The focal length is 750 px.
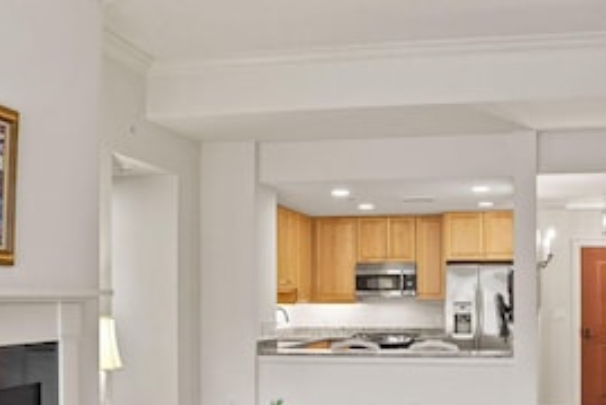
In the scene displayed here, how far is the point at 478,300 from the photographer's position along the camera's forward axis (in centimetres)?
780

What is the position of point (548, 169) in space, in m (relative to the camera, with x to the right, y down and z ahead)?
(2.00, -0.26, 5.99)

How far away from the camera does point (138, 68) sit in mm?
5660

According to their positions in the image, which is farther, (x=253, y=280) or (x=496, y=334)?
(x=496, y=334)

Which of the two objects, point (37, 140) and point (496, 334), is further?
point (496, 334)

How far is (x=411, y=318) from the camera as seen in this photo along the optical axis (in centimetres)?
862

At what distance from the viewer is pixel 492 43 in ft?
16.5

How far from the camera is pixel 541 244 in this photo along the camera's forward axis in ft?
26.9

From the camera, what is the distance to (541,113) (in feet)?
17.6

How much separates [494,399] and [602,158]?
213cm

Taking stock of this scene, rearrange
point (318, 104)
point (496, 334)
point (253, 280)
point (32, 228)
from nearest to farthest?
point (32, 228) < point (318, 104) < point (253, 280) < point (496, 334)

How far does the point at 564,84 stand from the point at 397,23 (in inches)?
46.5

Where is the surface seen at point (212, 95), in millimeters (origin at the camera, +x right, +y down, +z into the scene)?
(-625, -749, 5684)

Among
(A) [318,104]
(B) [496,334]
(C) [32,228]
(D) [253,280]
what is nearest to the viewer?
(C) [32,228]

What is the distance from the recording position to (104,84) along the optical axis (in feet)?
17.5

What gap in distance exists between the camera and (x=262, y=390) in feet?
20.9

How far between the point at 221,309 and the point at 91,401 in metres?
2.43

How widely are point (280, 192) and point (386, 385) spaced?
2.16 meters

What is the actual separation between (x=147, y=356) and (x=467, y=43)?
349 centimetres

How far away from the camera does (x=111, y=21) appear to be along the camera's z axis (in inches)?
197

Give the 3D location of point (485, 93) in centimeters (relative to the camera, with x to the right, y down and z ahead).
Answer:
(124, -72, 509)

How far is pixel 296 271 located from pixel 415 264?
1.37 m
